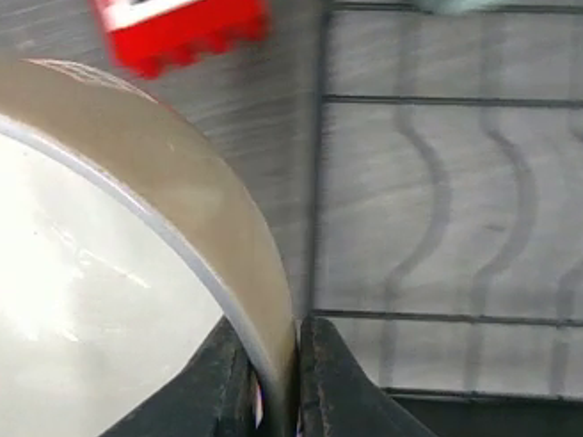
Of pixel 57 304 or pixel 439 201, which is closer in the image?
pixel 57 304

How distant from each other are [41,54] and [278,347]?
0.268 metres

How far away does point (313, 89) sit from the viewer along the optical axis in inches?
13.30

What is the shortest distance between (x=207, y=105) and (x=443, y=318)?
142 mm

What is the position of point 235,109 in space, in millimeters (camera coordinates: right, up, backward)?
(-25, 48, -342)

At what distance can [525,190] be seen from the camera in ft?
1.099

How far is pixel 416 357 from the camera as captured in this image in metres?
0.346

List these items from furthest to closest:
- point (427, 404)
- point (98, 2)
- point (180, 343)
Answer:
point (427, 404), point (98, 2), point (180, 343)

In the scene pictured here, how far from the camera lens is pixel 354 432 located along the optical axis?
0.086 metres

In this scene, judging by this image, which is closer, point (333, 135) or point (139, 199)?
point (139, 199)

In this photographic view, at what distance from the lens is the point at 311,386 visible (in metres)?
0.104

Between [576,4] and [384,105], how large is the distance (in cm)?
9.0

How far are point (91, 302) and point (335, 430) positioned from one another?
99 mm

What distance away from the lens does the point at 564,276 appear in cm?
33.7

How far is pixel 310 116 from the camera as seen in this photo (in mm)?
339

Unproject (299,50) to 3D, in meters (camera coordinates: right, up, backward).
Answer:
(0.004, 0.073, -0.337)

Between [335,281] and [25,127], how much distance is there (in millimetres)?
251

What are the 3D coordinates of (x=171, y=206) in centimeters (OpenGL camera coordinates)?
(-1.7, 0.2, -11.2)

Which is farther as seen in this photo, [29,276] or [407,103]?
[407,103]

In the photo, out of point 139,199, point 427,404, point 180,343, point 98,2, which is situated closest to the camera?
point 139,199

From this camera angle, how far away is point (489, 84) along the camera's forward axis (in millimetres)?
332

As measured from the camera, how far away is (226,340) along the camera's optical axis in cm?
12.1

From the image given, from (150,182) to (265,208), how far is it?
0.233 meters
